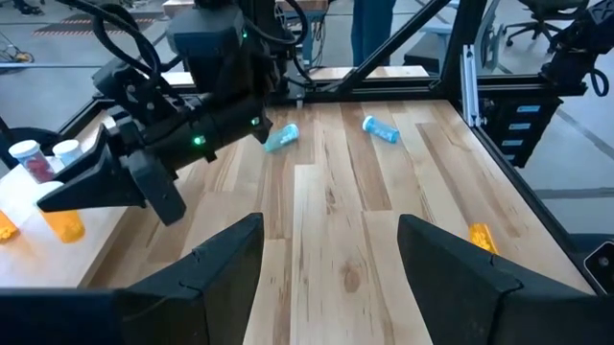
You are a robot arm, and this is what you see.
Q1. Please say distance from gripper finger tip until the white cap @ column 26, row 148. Tell me briefly.
A1. Looks like 0.424 metres.

